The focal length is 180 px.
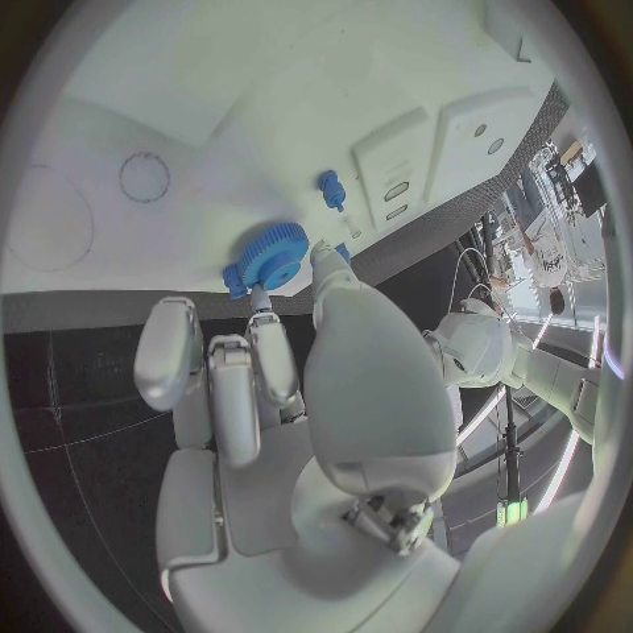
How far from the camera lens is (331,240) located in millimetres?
192

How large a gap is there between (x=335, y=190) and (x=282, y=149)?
0.039 meters

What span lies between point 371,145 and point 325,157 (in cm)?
2.9

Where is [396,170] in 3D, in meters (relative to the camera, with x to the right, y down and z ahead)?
(0.064, -0.087, 0.107)

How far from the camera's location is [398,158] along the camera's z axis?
9.7 cm

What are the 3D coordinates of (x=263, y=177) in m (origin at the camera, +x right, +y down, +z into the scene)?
(-0.027, -0.062, 0.086)

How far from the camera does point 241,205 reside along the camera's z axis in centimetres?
9.7

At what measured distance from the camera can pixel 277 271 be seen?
0.434 ft

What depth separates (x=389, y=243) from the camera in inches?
10.89

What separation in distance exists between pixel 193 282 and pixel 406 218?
0.258 meters

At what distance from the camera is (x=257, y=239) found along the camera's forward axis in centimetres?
12.0

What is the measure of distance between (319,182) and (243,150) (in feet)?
0.181

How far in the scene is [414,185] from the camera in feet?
0.432

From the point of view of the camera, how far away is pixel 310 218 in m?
0.140

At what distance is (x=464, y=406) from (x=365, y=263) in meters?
1.302

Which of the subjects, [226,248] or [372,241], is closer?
[226,248]

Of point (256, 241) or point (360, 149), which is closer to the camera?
point (360, 149)

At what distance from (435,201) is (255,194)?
0.222 m

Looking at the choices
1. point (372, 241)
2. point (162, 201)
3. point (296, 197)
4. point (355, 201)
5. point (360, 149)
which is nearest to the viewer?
point (162, 201)

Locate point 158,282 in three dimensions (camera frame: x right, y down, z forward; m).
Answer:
(-0.126, -0.022, 0.114)

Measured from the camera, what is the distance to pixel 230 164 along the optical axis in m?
0.069

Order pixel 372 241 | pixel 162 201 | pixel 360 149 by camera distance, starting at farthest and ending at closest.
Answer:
pixel 372 241 > pixel 360 149 > pixel 162 201

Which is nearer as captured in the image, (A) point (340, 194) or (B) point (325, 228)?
(A) point (340, 194)
